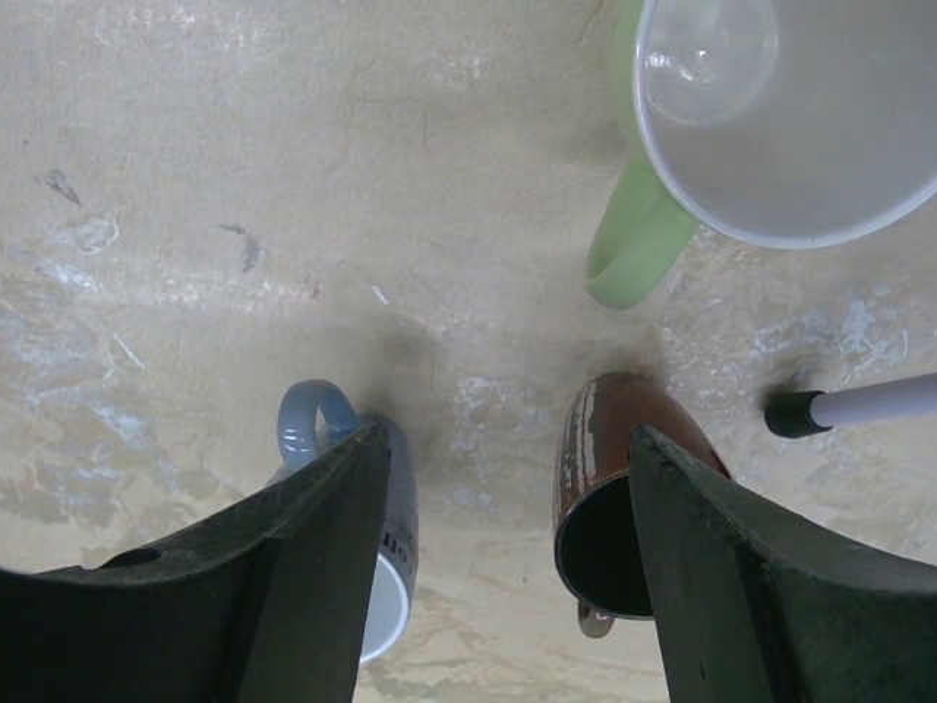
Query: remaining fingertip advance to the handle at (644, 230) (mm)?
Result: 51
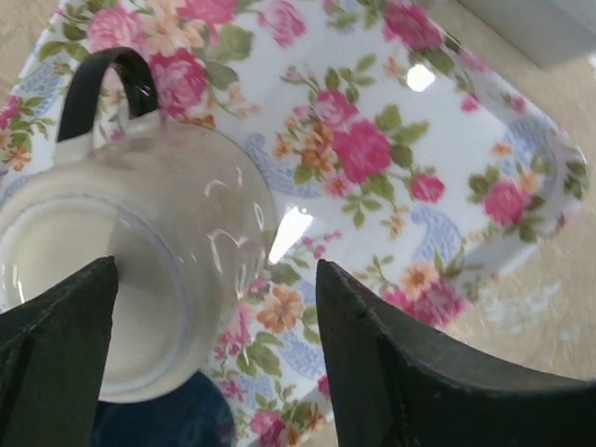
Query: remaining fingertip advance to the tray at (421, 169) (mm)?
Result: 58
